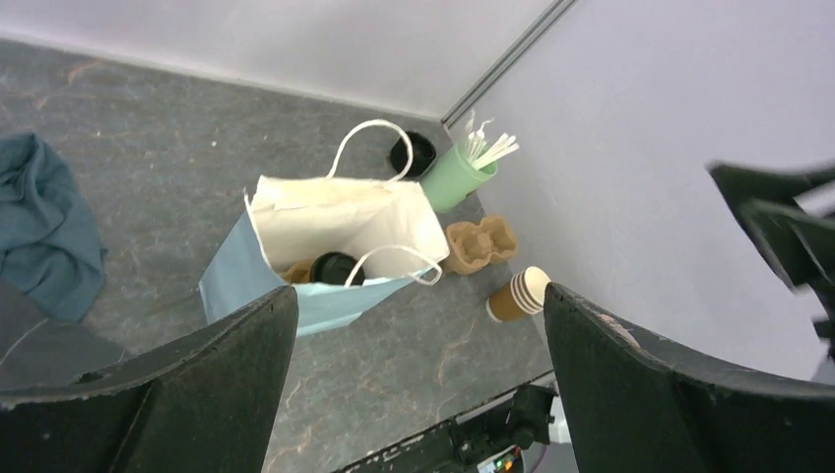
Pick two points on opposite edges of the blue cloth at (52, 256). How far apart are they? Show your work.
Actual span ≈ 19.5 cm
Opposite edges: (52, 149), (52, 316)
Span in pixels = 316 - 149 = 167 px
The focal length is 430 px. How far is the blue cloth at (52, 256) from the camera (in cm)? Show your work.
Distance = focal length × actual span / span in pixels = 430 × 19.5 / 167 = 50.2 cm
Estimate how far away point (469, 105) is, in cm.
116.9
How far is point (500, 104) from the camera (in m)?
1.106
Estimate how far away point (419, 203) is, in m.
0.562
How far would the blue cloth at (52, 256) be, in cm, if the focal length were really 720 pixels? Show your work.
Distance = focal length × actual span / span in pixels = 720 × 19.5 / 167 = 84.1 cm
